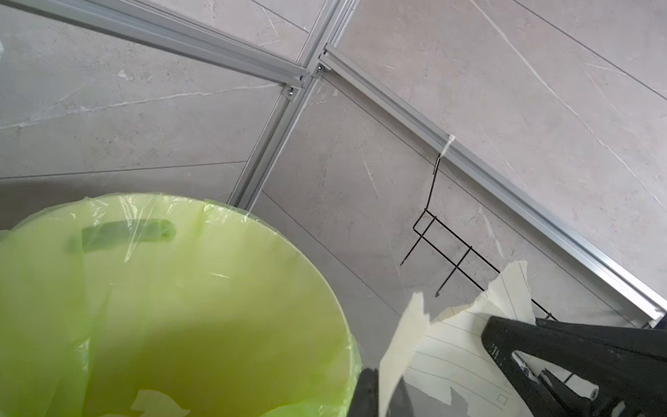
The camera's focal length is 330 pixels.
Is the distance from the camera to the point at (161, 230) greater than the distance to the point at (162, 119)?
nope
Which is further off, the point at (557, 75) or the point at (304, 410)? Tell me briefly.
Farther: the point at (557, 75)
I want the one farther from the camera, the point at (448, 179) or the point at (17, 245). Tell me briefly.
The point at (448, 179) is the more distant one.
Tell me how far into the scene the point at (162, 169) sits, measured from the camera. (in inches) Tell me briefly.
I'd say 20.4 inches.
